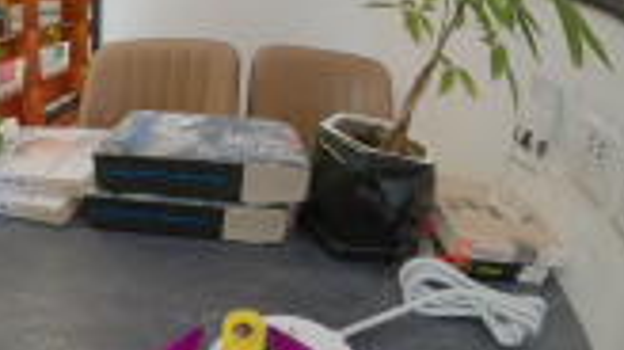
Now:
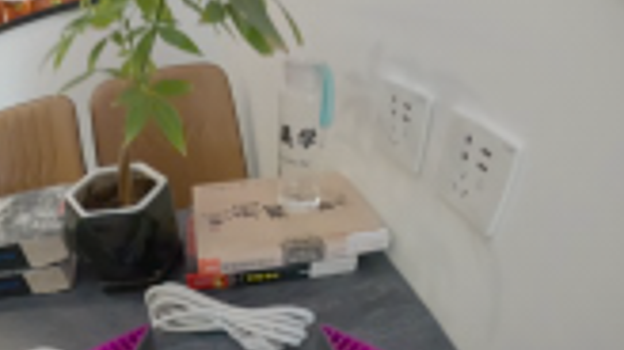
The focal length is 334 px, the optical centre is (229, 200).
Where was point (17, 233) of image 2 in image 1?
[236, 153]
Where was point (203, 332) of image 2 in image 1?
[454, 318]
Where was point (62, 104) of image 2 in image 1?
[225, 53]
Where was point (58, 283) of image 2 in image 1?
[270, 232]
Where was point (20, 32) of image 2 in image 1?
out of view
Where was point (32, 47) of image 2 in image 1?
out of view
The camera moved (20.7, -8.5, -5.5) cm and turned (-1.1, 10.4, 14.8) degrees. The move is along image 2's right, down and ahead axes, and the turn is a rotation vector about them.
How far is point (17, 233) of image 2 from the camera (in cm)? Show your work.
Match in image 1: (236, 153)
Lens distortion: too large to triangulate
Depth ≈ 35.8 cm
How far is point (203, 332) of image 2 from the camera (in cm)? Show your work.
Match in image 1: (454, 318)
Lens distortion: too large to triangulate
Depth ≈ 33.4 cm
